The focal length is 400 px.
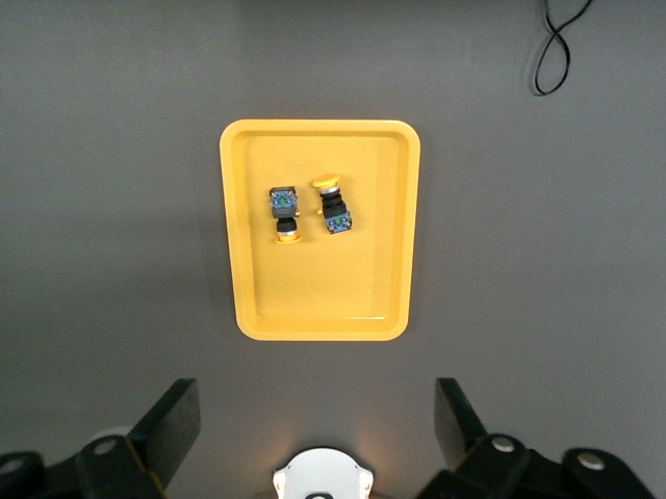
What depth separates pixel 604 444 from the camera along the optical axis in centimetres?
74.4

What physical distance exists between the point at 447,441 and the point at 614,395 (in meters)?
0.760

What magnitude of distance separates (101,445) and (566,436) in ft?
2.793

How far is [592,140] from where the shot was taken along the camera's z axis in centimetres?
55.5

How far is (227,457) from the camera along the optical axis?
763mm

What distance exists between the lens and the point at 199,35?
0.514m

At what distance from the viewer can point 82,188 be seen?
0.584 meters

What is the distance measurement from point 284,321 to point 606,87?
0.567 metres

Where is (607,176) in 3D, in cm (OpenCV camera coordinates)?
(38.9, -10.7, 57.2)

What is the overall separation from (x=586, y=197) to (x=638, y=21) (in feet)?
0.740

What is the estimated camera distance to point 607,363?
2.239 ft

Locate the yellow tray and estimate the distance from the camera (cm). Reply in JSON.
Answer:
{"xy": [406, 229], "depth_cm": 57.4}

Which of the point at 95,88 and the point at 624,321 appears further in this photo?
the point at 624,321

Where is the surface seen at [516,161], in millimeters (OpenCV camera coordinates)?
(255, -126, 566)

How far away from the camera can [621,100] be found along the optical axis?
1.759 ft

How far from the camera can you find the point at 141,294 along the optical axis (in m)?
0.644

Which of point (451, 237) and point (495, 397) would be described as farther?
point (495, 397)
